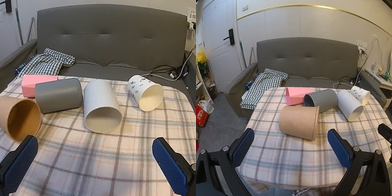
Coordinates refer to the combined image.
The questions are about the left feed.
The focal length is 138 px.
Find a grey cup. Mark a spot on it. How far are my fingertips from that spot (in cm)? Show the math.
Where the fingertips would meet: at (97, 135), depth ≈ 12.9 cm
Grey cup: at (59, 95), depth ≈ 28.5 cm
Ahead = object depth − fingertip depth = 28.5 − 12.9 = 15.6 cm
Right of the fingertips ≈ -7.9 cm
Down from the fingertips ≈ -4.2 cm
Straight-line distance = √(ahead² + right² + down²) = √(15.6² + (-7.9)² + (-4.2)²) = 18.0 cm
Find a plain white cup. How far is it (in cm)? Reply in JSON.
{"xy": [101, 103], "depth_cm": 23.6}
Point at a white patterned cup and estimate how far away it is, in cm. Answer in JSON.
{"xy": [145, 91], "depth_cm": 28.3}
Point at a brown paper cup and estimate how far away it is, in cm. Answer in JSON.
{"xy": [15, 117], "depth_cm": 29.1}
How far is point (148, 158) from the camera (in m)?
0.218
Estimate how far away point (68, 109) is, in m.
0.324
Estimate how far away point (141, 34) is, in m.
0.815
